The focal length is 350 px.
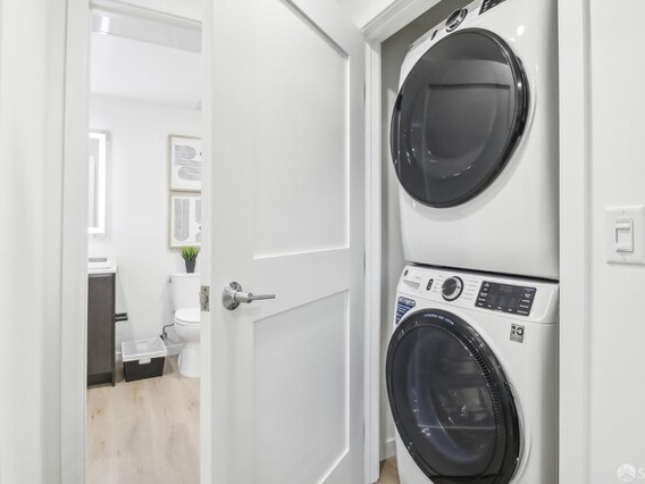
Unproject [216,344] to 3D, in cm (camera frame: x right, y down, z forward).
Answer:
(-26, 25, 85)

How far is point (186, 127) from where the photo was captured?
329 centimetres

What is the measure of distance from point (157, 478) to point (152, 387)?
3.48ft

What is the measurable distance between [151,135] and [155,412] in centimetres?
227

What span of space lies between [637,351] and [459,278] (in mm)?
481

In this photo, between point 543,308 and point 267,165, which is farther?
point 267,165

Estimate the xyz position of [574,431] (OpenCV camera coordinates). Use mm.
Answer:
(576, 433, 788)

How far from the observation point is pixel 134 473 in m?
1.64

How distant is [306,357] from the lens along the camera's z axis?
118 centimetres

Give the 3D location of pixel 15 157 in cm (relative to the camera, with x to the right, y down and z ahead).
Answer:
(-65, -18, 76)

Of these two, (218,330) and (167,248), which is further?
(167,248)

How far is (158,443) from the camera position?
1877mm

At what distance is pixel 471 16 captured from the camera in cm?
108

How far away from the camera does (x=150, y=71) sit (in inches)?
102

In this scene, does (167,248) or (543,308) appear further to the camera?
(167,248)

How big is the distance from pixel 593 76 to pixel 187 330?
2708mm

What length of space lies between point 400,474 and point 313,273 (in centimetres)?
85

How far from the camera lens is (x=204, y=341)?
2.77 feet

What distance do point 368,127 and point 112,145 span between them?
97.9 inches

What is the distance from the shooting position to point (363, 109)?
4.89 feet

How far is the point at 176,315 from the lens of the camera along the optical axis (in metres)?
2.78

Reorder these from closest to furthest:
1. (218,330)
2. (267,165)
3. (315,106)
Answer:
(218,330) < (267,165) < (315,106)

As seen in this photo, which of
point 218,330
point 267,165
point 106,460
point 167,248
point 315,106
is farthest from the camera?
point 167,248
